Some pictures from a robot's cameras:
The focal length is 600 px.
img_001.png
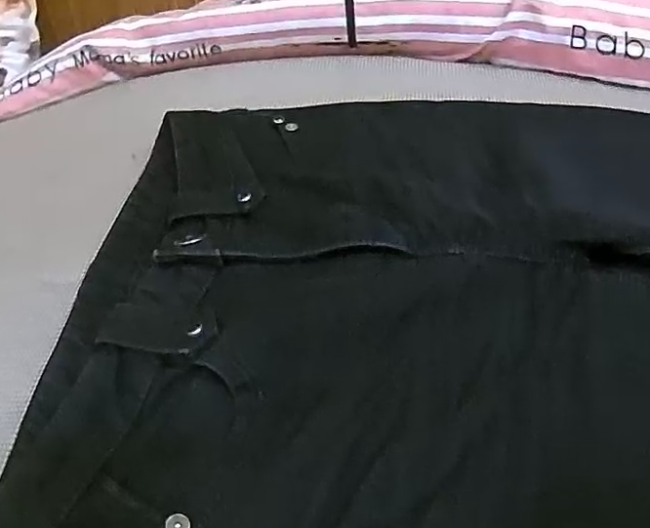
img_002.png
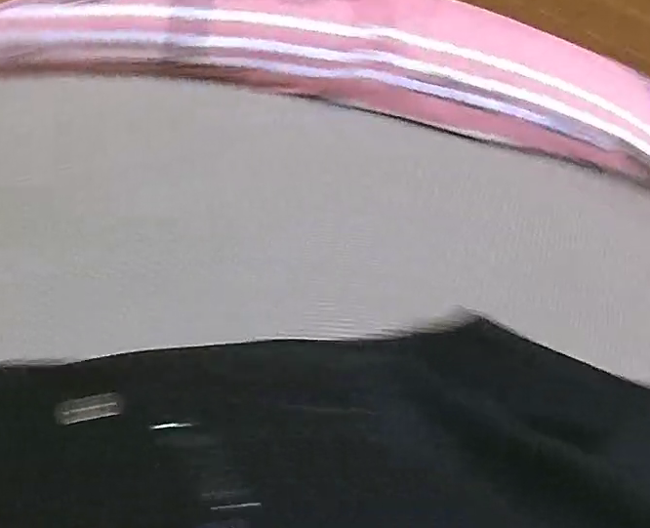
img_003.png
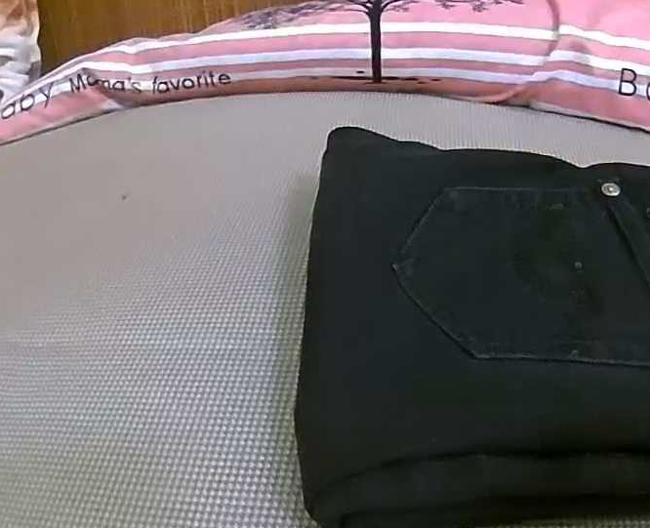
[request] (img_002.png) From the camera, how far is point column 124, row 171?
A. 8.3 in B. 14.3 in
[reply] B
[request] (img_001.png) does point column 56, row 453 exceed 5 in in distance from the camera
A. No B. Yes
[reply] B
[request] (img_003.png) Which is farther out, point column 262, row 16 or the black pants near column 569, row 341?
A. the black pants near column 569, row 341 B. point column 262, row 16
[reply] B
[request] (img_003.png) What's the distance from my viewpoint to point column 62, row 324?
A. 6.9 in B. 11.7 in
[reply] B
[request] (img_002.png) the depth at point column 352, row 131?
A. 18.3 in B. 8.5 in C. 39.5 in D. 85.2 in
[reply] A
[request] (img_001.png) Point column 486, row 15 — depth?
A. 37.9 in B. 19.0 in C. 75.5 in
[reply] B
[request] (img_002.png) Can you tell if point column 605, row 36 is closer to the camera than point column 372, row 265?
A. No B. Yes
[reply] A
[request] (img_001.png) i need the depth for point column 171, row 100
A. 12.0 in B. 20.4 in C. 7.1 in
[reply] B
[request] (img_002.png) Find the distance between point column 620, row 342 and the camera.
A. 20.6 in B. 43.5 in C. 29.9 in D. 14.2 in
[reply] D
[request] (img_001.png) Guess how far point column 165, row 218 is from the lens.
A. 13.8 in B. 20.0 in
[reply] A
